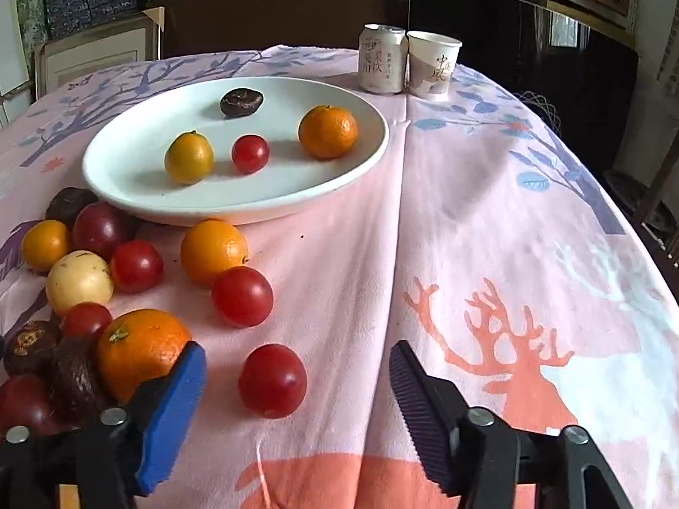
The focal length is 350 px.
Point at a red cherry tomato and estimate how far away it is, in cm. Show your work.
Location: (272, 381)
Edges: (241, 371), (306, 392)
Span in the image = sqrt((306 - 241)^2 + (392 - 371)^2) = 68 px
Physical span ≈ 2.7 cm
Distance = focal length * physical span / span in the image = 350 * 2.7 / 68 = 13.9 cm
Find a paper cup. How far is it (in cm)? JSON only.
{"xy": [434, 65], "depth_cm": 37.2}
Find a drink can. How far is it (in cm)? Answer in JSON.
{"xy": [381, 59], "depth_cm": 38.7}
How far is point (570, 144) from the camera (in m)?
1.001
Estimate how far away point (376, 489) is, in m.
0.116
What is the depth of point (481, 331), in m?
0.168
